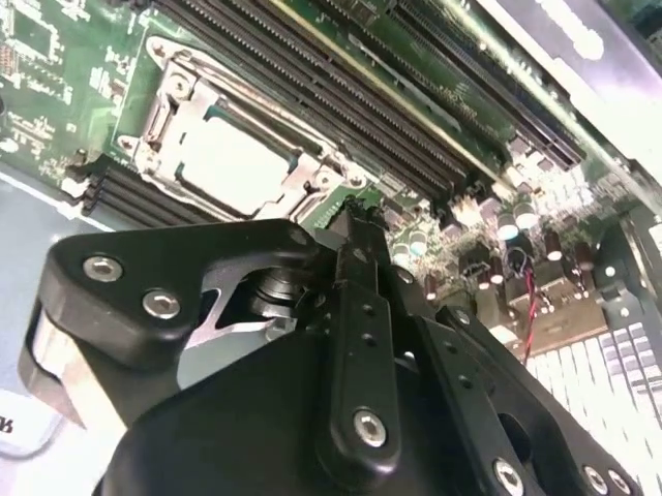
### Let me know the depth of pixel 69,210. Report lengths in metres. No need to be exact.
0.21 metres

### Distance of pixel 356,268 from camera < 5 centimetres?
no

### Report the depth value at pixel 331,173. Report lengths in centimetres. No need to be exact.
18 centimetres

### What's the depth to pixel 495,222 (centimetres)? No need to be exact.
19 centimetres

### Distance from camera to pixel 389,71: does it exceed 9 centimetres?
yes

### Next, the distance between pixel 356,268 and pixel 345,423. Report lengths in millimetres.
57 millimetres

